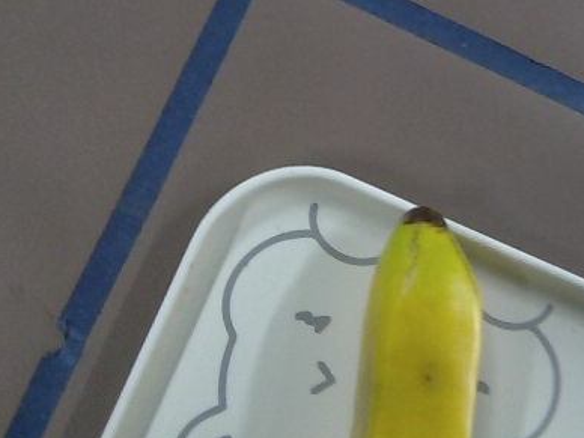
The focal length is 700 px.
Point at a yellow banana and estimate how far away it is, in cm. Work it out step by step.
Pixel: (422, 322)
Edge pixels: (363, 340), (479, 355)
Apparent size = √((479 − 363)² + (355 − 340)²) = 117 px
True size ≈ 3.2 cm
Depth = focal length × true size ÷ apparent size = 700 × 3.2 ÷ 117 = 19.1 cm
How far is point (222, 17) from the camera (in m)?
0.222
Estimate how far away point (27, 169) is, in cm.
21.0
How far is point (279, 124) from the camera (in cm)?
22.1
